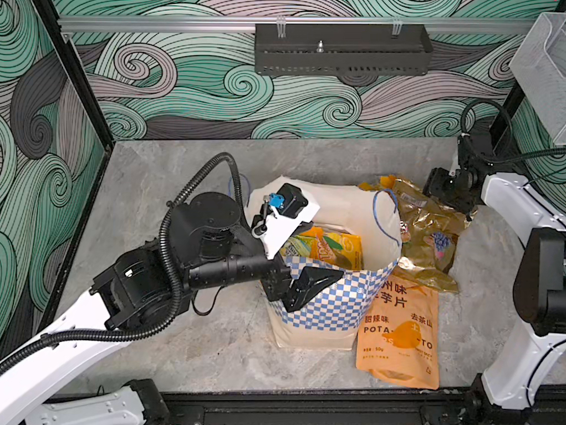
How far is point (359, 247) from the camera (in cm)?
94.4
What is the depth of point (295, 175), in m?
1.166
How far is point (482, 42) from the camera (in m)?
1.046
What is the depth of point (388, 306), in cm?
88.1
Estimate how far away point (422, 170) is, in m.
1.179
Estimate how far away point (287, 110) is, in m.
1.209
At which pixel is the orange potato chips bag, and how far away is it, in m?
(402, 313), 0.866 m
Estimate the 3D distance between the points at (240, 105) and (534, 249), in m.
0.856
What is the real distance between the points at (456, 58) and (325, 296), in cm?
75.2
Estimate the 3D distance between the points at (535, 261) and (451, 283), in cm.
41.5
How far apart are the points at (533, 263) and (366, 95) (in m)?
0.749
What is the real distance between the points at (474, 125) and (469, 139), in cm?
55.1
